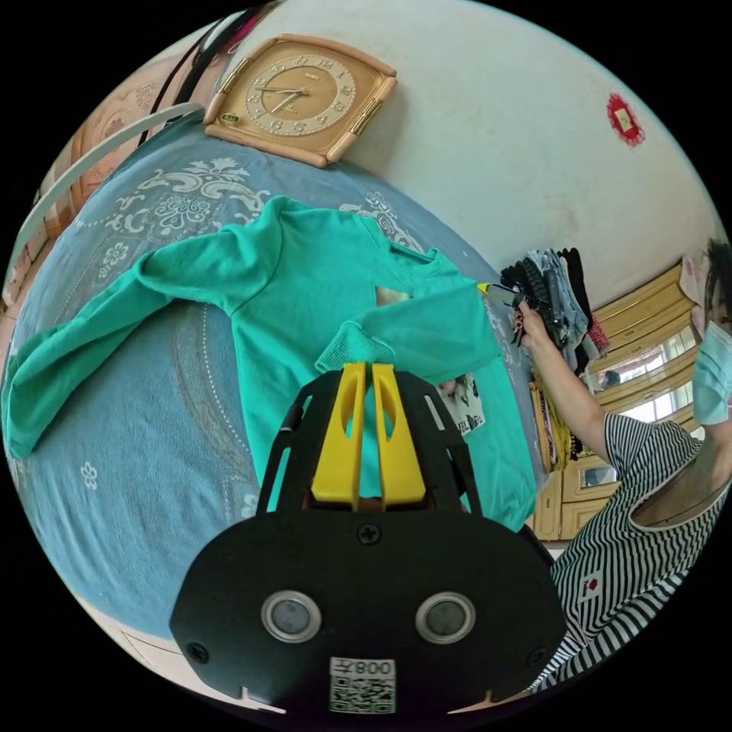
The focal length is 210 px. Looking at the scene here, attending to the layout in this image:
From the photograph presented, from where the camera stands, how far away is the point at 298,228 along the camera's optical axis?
1.009 feet

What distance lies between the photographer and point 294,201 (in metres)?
0.298

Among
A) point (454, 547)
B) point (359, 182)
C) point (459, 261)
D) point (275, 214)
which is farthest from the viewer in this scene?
point (459, 261)

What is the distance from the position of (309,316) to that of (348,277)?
4.54 inches

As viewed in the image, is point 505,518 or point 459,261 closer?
point 505,518

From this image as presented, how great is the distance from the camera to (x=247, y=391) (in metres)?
0.198

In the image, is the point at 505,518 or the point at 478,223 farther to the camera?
the point at 478,223

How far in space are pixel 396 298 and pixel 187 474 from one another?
40.7 centimetres

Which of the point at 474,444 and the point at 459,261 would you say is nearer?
the point at 474,444

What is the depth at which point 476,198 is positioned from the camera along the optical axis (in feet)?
2.088

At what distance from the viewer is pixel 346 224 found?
35.7 cm

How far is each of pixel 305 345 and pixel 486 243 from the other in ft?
3.492

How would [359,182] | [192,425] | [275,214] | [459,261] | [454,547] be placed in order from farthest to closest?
[459,261], [359,182], [275,214], [192,425], [454,547]

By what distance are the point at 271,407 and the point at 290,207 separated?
34.2 cm

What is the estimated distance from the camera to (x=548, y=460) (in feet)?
1.982

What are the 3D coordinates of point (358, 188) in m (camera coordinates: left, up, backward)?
(0.028, 0.528, -0.480)

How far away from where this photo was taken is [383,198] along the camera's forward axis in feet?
1.755

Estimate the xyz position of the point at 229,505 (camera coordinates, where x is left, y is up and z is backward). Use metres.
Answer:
(0.136, -0.129, -0.158)

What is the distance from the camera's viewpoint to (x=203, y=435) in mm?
168

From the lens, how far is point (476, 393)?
456 millimetres

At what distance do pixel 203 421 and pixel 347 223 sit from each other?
40.5 cm

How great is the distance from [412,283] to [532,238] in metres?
0.944

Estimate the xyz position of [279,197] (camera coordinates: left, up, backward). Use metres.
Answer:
(0.150, 0.296, -0.270)
